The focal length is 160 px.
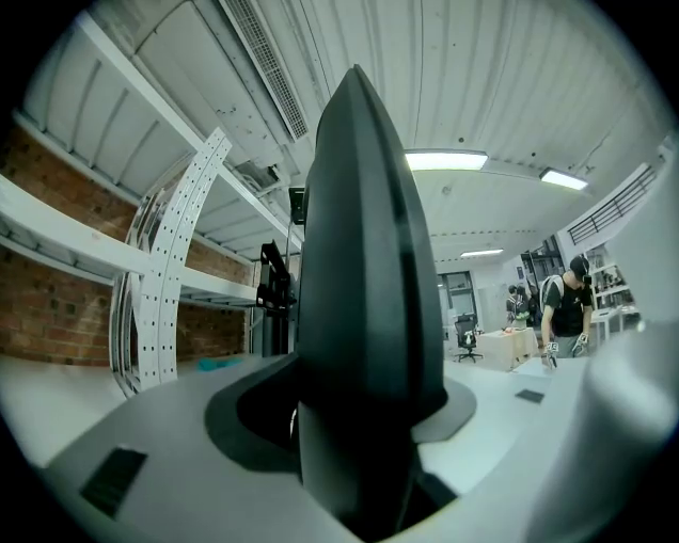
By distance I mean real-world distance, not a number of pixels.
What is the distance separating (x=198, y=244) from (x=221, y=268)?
0.899 feet

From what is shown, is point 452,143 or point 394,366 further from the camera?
point 452,143

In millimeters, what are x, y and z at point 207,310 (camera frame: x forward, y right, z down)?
(971, -968, 288)

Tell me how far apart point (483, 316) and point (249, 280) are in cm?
596.7

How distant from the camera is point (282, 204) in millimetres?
1652

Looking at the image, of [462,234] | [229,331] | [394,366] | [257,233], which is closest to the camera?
[394,366]

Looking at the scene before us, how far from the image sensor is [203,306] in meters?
0.943

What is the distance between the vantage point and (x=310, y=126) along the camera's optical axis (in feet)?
3.756

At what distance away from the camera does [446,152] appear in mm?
992

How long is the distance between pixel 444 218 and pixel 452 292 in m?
2.853

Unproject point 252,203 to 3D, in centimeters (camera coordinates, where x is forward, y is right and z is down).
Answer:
(67.1, -40.8, -32.2)

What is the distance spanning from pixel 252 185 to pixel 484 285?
6048 millimetres

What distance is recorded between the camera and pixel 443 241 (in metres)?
3.272

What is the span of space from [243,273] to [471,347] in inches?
182.90

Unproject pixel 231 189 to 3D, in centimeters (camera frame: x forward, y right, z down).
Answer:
(56.5, -45.9, -35.0)

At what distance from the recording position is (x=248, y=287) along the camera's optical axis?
605mm

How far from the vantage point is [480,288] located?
13.191 feet

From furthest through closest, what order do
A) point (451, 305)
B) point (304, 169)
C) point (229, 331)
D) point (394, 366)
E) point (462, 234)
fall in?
point (451, 305) → point (462, 234) → point (304, 169) → point (229, 331) → point (394, 366)

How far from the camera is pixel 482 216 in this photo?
2.339 metres

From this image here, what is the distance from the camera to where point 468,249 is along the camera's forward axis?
3.596m

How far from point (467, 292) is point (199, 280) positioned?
5.823 metres

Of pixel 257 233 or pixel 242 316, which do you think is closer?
pixel 257 233
